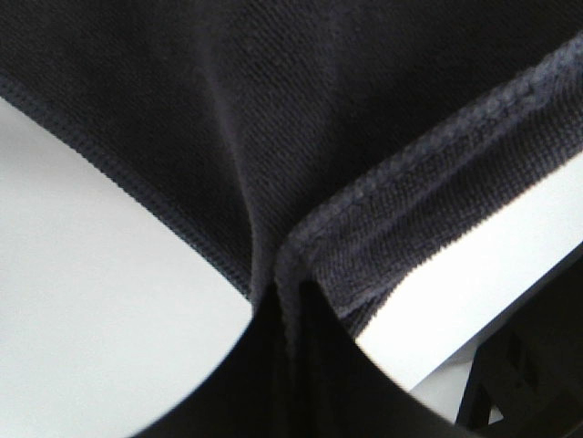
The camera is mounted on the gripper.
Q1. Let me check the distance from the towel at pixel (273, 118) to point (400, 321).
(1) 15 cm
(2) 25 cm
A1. (1)

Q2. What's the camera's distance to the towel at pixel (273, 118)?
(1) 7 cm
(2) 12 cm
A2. (2)

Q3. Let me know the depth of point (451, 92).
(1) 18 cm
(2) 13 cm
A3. (2)

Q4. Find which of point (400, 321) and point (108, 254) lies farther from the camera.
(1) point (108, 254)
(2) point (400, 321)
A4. (2)

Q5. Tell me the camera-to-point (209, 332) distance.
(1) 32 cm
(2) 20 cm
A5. (2)

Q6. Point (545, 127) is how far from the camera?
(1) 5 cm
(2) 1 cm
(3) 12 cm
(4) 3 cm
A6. (3)

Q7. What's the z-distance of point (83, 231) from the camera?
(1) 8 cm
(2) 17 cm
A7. (2)

